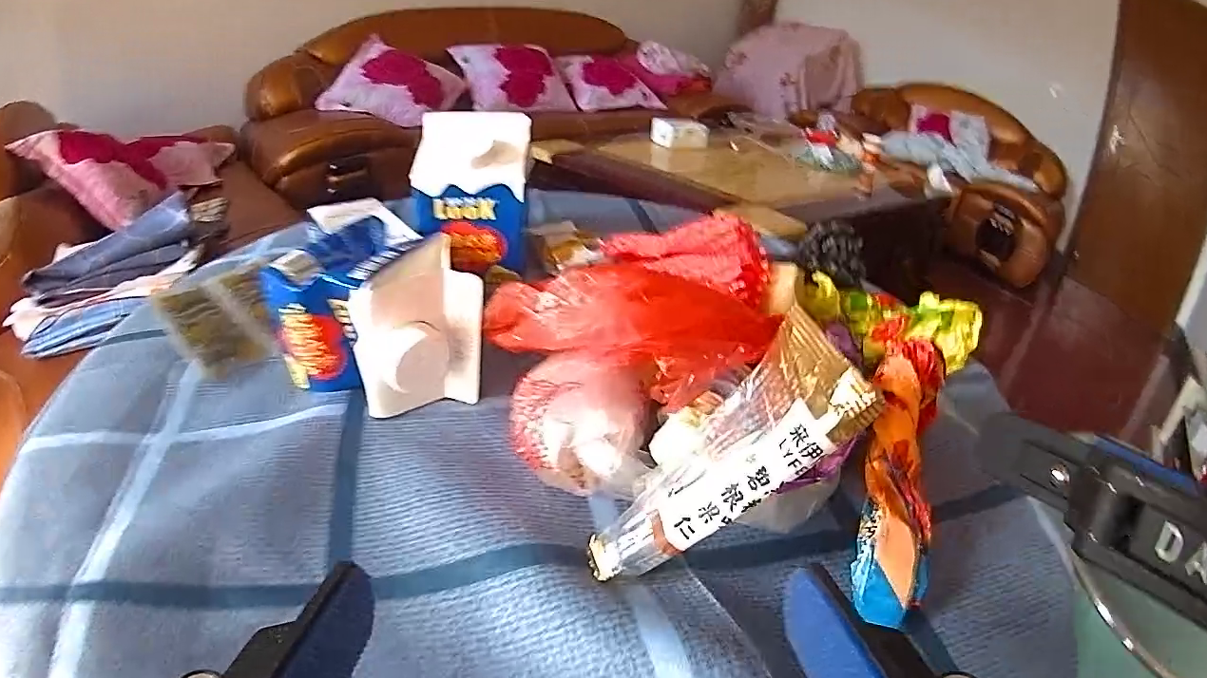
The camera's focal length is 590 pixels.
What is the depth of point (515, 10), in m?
2.348
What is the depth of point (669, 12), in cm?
307.1
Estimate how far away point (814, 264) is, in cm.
29.2
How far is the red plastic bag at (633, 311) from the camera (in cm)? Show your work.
Physical span ~ 3.8 cm
Edges: (615, 365), (649, 268)
Apparent span = sqrt((649 - 615)**2 + (365 - 268)**2) = 103 px
Distance = focal length * physical span / apparent span = 590 * 3.8 / 103 = 21.8 cm
